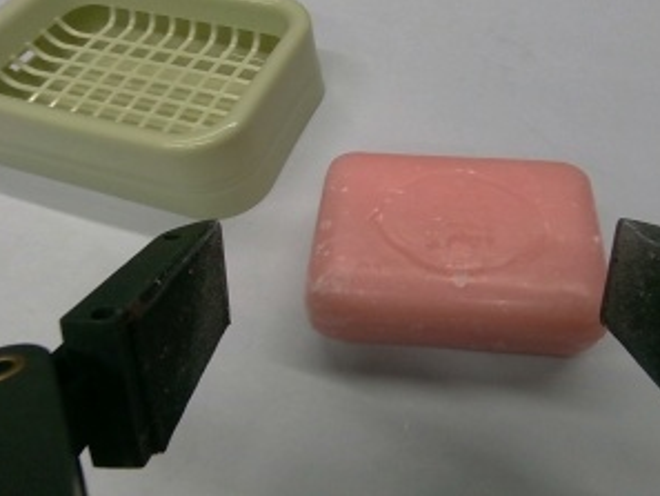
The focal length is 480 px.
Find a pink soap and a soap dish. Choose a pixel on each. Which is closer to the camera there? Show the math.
Pink soap: pixel (458, 256), depth ~ 12.1 cm
Soap dish: pixel (132, 85), depth ~ 18.5 cm
Compare the depths: 12.1 < 18.5
Closer to the camera: pink soap
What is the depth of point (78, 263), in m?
0.158
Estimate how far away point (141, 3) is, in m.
0.199
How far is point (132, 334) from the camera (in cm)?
6.5
